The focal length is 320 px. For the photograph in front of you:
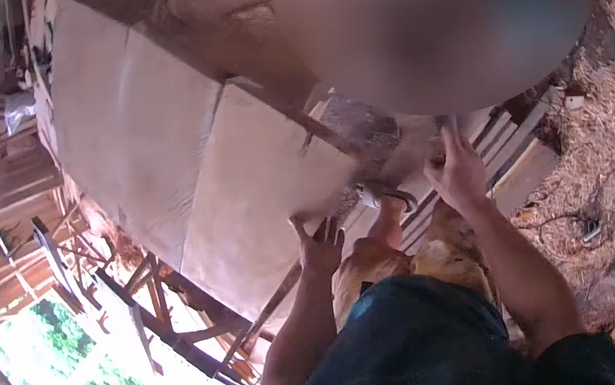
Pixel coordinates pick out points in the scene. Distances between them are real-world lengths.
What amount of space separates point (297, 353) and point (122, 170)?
29.22 inches

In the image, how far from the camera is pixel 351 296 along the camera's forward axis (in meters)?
0.624

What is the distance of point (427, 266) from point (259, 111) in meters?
0.403

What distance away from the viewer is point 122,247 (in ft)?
10.406

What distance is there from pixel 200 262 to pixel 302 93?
0.618 meters

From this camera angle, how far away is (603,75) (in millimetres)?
851

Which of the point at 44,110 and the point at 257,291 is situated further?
the point at 44,110

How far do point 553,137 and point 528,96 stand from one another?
0.863ft

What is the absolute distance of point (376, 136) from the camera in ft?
4.532

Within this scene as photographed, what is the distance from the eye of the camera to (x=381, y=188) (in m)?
1.308

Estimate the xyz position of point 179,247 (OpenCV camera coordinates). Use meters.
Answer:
(-0.399, 0.178, 0.920)

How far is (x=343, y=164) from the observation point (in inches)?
21.57

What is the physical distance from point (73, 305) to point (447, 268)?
381.9cm

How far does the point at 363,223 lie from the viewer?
1.397 m

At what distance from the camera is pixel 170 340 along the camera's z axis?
1.623 metres

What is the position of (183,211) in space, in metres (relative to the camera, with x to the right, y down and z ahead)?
(-0.327, 0.056, 0.789)

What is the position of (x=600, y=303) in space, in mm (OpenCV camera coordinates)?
(2079, 898, 1437)

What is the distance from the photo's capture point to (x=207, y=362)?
5.341 ft

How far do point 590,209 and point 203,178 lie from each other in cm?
181.0
